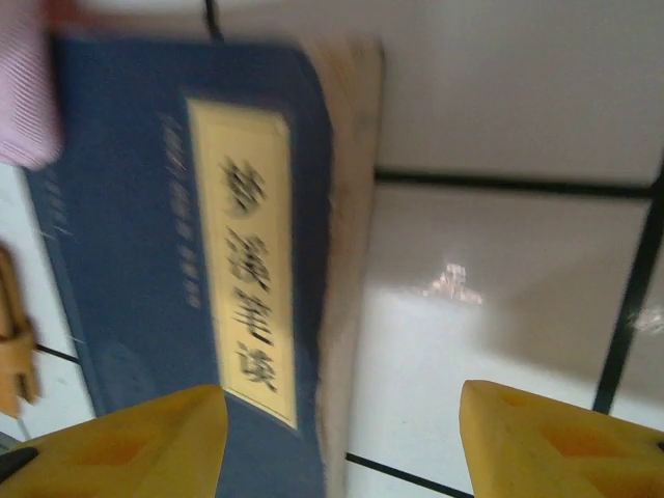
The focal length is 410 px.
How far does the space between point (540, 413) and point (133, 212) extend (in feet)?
0.394

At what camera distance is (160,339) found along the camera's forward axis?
0.490 ft

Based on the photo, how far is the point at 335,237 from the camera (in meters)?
0.100

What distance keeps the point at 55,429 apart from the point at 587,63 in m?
0.308

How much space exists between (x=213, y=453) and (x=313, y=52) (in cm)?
8.6

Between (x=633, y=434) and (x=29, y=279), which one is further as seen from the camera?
(x=29, y=279)

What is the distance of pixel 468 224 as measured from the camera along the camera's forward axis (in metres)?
0.094

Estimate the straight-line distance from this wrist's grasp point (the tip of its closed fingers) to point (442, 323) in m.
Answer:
0.034

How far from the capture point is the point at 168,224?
0.122m

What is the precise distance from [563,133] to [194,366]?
13.2 cm

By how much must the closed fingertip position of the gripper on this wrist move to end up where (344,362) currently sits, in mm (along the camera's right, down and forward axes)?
(2, -2, 29)

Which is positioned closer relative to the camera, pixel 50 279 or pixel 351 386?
pixel 351 386

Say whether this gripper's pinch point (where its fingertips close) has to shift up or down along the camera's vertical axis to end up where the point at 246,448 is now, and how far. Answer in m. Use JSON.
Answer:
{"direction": "down", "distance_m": 0.039}

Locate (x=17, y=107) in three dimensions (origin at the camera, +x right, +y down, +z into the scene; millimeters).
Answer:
(-92, -43, 118)

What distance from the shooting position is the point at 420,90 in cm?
8.7

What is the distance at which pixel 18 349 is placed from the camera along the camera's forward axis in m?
0.198

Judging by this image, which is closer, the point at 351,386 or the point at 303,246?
the point at 303,246

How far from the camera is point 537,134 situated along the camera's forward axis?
0.081 metres

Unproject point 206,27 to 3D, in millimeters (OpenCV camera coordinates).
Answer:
(-31, -56, 101)

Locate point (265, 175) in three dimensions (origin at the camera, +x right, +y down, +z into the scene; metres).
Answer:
(-0.016, -0.019, 0.100)

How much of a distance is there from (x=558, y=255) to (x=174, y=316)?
0.117 m

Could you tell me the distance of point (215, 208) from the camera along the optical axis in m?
0.112

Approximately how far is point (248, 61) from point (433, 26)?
0.130ft

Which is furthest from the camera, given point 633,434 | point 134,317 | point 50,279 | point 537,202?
point 50,279

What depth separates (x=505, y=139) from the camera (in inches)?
3.29

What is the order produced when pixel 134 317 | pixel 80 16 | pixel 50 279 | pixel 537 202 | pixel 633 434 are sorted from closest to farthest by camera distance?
pixel 633 434, pixel 537 202, pixel 80 16, pixel 134 317, pixel 50 279

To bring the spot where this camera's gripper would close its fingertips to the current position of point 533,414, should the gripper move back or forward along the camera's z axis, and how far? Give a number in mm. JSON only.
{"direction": "back", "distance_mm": 20}
